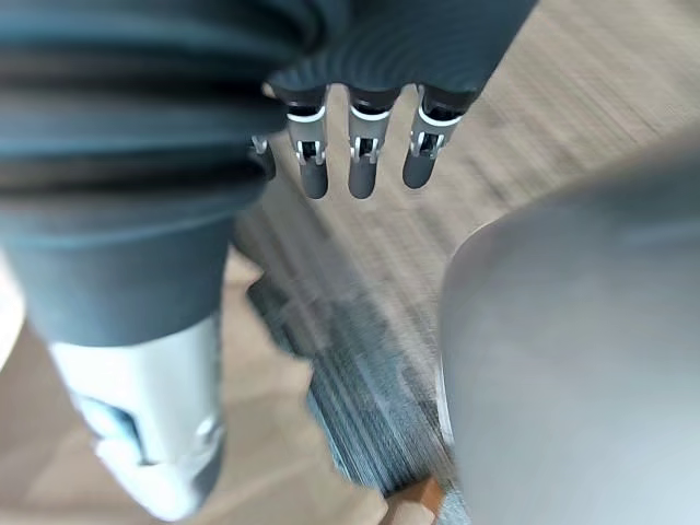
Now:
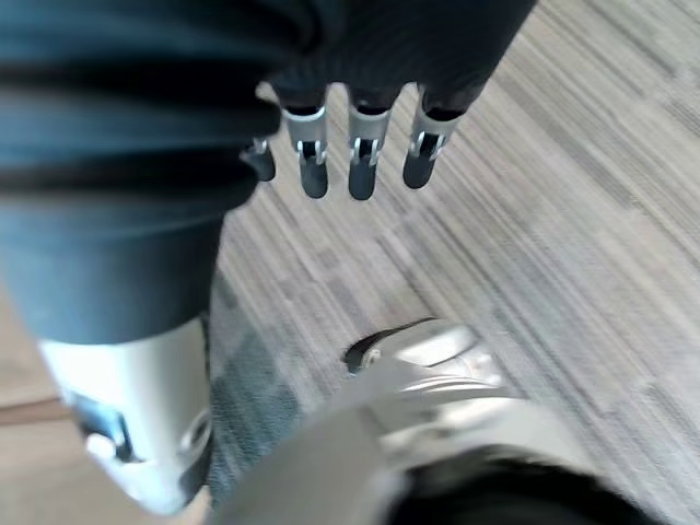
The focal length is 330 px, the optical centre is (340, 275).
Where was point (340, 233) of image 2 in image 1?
hidden
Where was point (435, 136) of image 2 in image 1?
on the gripper
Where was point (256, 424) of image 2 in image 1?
[342, 339]
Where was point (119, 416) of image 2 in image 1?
on the gripper
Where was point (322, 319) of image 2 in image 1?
[404, 242]
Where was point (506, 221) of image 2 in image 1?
[632, 117]
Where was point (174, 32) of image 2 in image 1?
on the gripper
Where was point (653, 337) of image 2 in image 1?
out of view
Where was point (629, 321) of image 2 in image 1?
out of view
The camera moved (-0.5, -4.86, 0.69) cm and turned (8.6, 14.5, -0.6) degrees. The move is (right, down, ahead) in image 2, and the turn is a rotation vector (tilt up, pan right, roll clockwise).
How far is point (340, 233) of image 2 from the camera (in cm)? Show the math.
Same point in image 1: hidden, so can't triangulate
Estimated depth ≈ 61.2 cm
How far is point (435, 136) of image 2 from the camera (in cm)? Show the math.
Same point in image 1: it moves with the camera, so can't triangulate
Estimated depth ≈ 13.3 cm
